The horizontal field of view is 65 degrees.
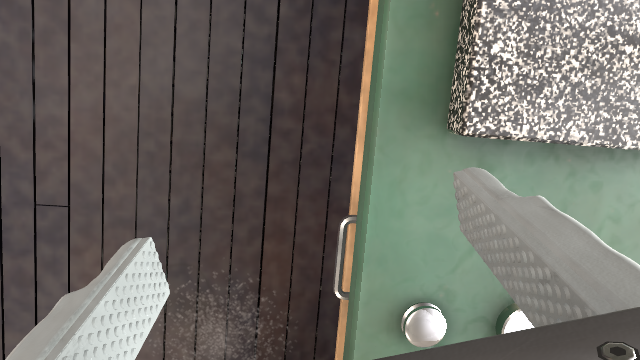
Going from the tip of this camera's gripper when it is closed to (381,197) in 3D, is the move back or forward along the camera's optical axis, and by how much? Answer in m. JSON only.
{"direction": "forward", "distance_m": 0.369}

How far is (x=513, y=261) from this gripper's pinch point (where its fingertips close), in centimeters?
7.8

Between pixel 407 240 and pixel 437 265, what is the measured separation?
4.7cm

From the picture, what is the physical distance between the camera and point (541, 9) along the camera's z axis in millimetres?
484

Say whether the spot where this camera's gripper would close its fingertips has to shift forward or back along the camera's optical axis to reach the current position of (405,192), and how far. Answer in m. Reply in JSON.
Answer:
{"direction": "forward", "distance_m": 0.371}

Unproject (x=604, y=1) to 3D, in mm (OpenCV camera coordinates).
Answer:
(277, -174, 488)

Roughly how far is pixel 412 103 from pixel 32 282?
50.62 inches

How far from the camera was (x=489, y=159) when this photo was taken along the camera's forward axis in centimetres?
55.8

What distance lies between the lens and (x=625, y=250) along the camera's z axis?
59.3 centimetres

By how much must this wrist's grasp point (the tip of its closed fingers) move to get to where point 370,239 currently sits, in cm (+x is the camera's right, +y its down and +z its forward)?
(6.1, 4.7, 37.7)

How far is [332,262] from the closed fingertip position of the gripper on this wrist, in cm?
129.3

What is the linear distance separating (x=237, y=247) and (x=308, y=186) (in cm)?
26.6

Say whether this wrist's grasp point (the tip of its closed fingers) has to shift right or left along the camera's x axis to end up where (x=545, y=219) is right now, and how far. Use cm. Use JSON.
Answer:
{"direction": "right", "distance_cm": 6.1}

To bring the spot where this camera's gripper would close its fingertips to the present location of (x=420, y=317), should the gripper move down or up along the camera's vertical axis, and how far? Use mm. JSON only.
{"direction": "down", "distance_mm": 134}

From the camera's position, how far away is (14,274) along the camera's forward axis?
1.379 m

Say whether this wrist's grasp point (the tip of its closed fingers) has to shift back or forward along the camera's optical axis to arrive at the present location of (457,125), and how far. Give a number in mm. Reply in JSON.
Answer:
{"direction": "forward", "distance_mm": 328}

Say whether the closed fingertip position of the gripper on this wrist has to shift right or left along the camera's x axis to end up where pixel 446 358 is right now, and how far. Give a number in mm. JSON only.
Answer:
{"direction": "right", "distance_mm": 22}

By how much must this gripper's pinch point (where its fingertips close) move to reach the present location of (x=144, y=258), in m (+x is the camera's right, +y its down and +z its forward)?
(-0.056, 0.007, -0.012)

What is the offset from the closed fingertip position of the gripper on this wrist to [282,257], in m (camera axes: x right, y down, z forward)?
(-0.103, 0.203, 1.256)

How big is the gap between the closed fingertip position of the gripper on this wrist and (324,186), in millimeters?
1232
